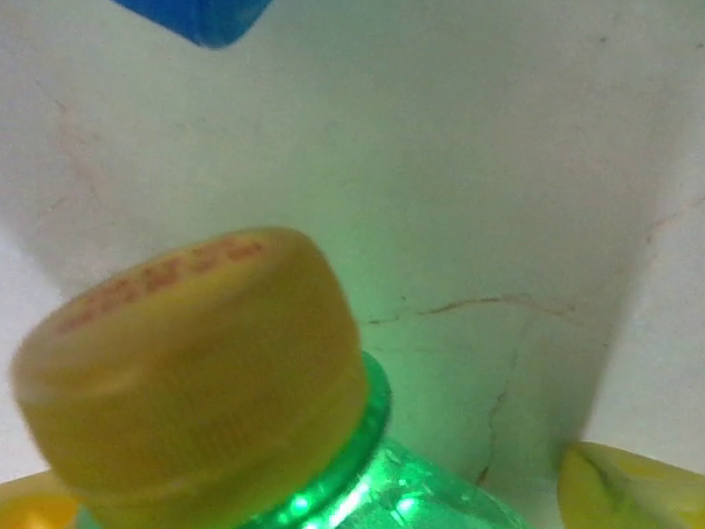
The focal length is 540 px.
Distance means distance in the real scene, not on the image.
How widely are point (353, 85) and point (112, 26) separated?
0.105 ft

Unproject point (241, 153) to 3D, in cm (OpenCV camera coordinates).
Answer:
(-1.5, -1.5, 7.6)

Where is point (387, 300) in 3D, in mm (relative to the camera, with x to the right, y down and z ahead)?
(5, 5, 82)

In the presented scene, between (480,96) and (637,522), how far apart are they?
0.193 ft

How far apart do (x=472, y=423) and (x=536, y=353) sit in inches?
0.66

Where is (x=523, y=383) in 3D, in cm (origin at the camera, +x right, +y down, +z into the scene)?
(2.8, 1.9, 8.6)

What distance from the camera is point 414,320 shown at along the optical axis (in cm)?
8.3

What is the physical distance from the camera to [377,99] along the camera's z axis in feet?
0.23

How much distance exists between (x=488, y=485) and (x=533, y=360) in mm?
27

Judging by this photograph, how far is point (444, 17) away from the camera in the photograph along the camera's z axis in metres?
0.07

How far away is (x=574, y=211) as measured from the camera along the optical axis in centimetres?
7.5

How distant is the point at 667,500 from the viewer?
68 millimetres

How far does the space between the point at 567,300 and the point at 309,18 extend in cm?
5.4

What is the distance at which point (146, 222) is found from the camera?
81 millimetres

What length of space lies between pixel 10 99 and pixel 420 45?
0.186ft

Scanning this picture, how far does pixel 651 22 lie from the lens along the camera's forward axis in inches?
2.56

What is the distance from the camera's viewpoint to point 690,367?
0.270 ft

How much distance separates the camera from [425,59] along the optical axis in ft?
0.23
